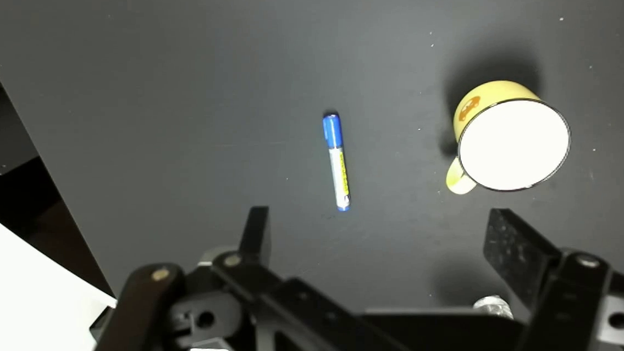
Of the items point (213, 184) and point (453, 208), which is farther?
point (213, 184)

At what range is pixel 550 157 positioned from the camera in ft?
1.262

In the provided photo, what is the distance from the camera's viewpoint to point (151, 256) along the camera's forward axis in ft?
2.178

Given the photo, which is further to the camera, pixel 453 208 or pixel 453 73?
pixel 453 208

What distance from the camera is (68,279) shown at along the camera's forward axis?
1.080 metres

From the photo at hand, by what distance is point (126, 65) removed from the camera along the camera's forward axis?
0.507 m

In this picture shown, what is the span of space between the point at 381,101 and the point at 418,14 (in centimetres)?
10.0

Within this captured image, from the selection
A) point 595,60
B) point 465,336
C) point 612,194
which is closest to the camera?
point 465,336

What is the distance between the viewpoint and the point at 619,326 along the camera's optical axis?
11.5cm

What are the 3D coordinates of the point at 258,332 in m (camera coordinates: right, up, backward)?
(-0.013, -0.038, -0.098)

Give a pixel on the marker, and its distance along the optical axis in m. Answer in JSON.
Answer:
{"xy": [337, 162], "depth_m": 0.506}

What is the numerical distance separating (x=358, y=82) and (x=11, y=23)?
1.467 feet

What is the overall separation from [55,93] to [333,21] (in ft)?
1.291

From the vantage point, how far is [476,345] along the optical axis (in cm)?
8.6

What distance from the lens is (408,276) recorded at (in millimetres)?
591

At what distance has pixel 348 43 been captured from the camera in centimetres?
44.8

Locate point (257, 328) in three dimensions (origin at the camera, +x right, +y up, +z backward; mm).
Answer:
(-13, -37, -97)

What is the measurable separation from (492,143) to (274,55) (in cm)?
25.5
